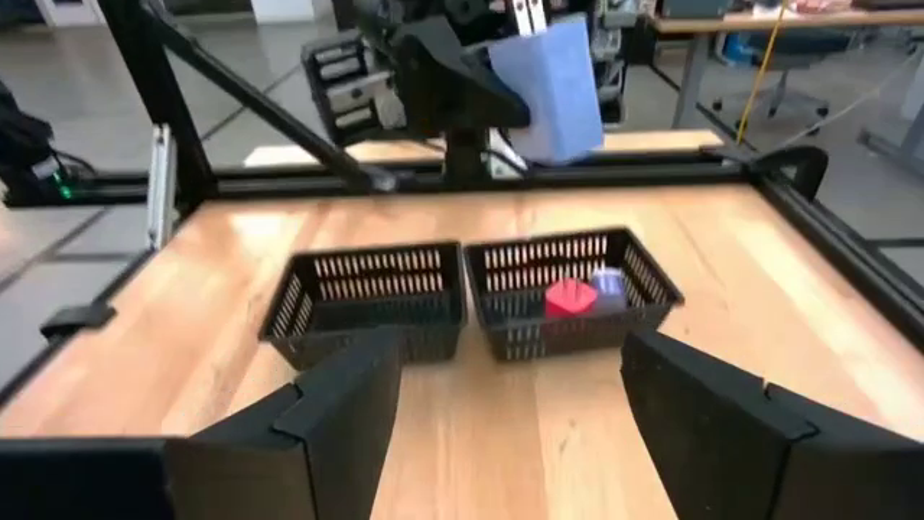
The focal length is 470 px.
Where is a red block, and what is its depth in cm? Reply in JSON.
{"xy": [569, 295], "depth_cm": 36.2}
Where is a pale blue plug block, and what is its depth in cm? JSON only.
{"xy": [540, 62], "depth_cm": 18.8}
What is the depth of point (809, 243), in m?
0.470
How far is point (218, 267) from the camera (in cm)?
49.2
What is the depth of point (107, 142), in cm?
283.9
